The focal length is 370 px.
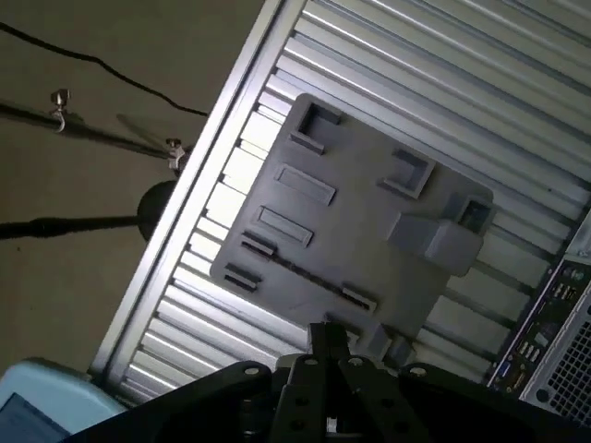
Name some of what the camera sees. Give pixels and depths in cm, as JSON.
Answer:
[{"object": "tray", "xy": [350, 240], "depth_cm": 36.0}, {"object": "case", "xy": [564, 352], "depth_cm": 30.0}, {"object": "slats", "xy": [442, 83], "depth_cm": 35.4}]

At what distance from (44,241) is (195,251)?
107.9cm

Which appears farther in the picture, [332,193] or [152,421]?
[332,193]

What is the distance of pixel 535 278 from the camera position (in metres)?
0.37

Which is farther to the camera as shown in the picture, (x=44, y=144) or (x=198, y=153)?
(x=44, y=144)

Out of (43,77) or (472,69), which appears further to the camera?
(43,77)

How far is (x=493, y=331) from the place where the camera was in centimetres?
37.2

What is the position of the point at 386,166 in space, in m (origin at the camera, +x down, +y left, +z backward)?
(-0.057, -0.088, -0.354)

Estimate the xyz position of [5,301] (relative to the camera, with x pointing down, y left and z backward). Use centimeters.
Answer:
(25.2, 96.7, -119.9)

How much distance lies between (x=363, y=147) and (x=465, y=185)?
0.352 feet

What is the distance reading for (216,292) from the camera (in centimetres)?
37.7

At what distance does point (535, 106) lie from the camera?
35.2cm

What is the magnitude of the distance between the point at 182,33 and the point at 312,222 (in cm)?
104.2

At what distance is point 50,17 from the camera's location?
1146 mm

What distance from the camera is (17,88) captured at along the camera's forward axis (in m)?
1.16

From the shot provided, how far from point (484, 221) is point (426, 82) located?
0.479 ft

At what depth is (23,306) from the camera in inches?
47.22

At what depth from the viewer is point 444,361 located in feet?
1.23
